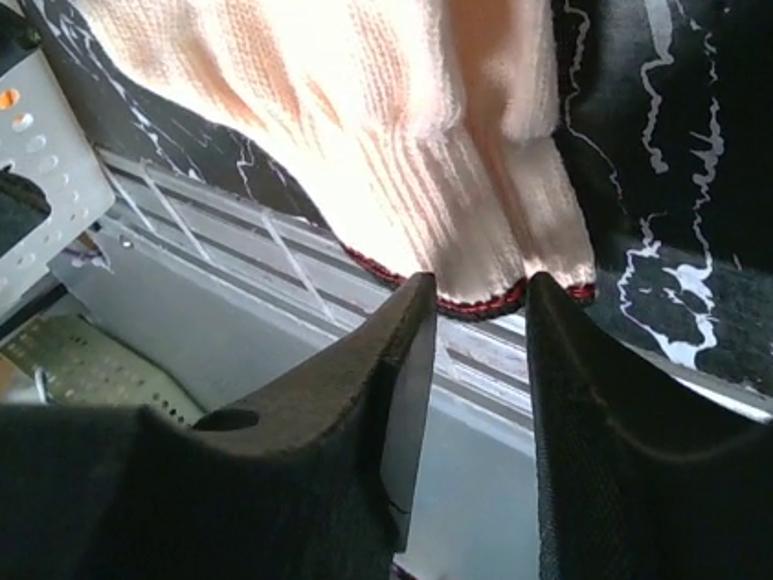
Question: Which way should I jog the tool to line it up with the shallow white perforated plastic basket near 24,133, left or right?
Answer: left

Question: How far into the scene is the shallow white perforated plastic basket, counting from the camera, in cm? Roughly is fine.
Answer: 30

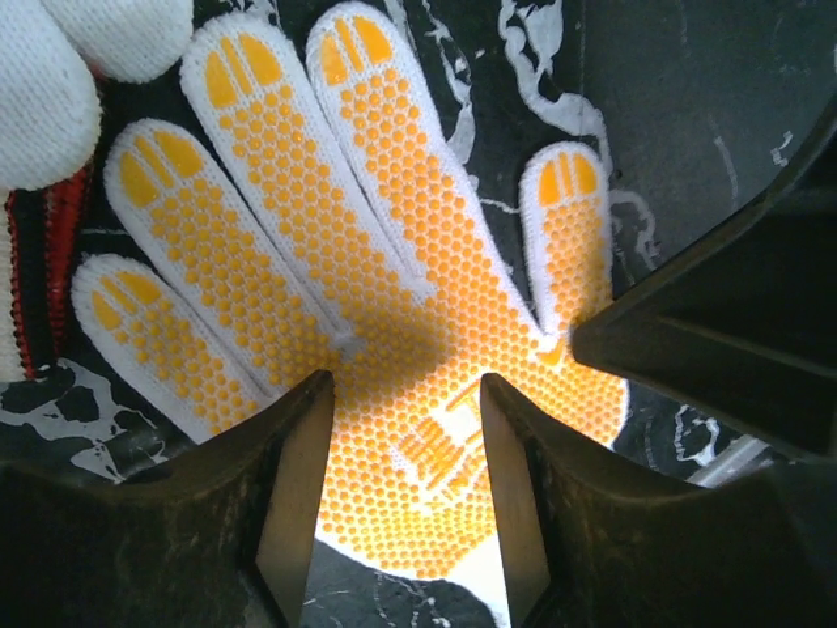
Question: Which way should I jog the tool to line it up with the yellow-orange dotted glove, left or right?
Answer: left

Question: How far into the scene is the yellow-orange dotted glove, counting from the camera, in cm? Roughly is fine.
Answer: 15

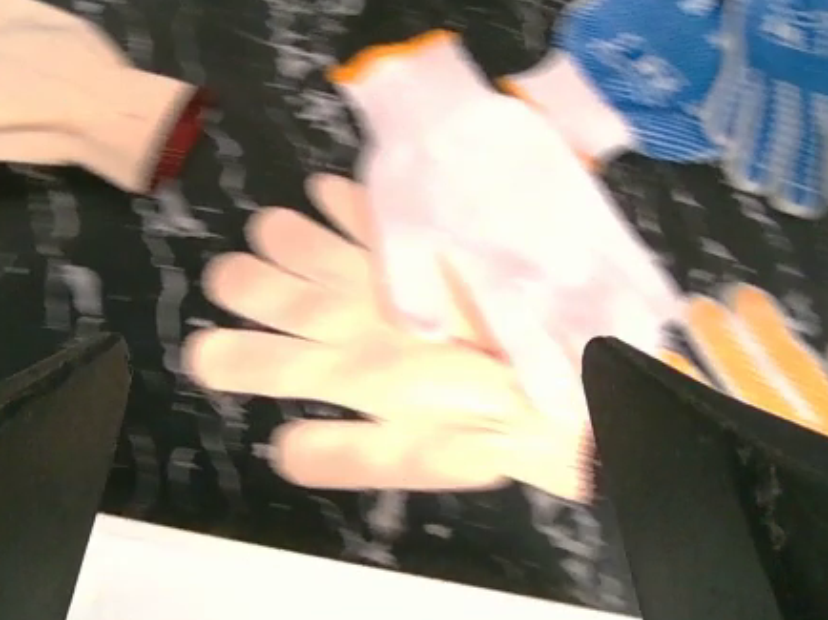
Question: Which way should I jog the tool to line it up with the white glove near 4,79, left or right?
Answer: left

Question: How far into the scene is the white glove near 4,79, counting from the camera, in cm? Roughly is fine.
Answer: 39

